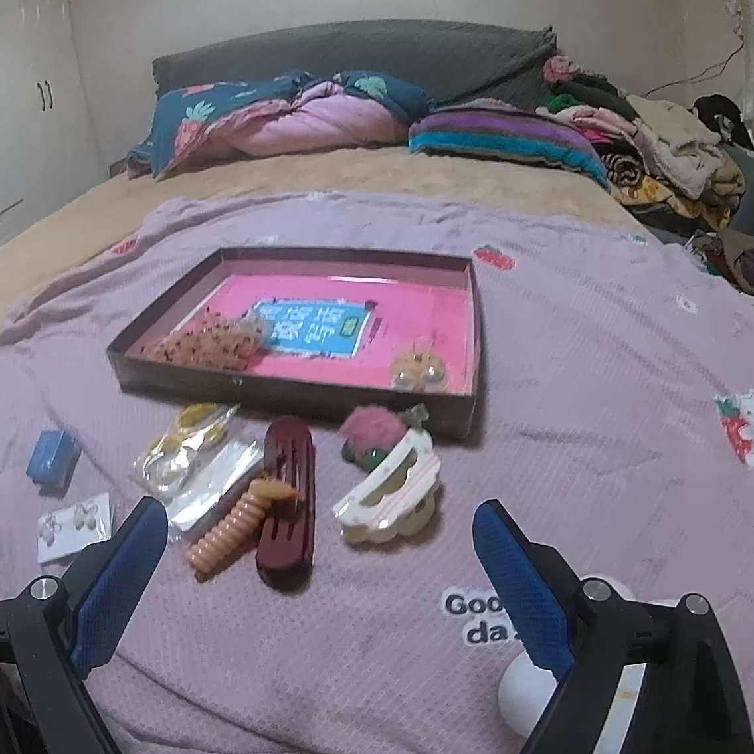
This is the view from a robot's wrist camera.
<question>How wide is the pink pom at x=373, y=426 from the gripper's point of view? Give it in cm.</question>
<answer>3.3 cm</answer>
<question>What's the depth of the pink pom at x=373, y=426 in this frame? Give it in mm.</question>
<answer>246 mm</answer>
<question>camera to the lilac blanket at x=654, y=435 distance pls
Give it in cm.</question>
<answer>23.5 cm</answer>
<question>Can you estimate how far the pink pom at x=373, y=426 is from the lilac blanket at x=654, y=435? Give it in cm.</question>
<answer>22.5 cm</answer>
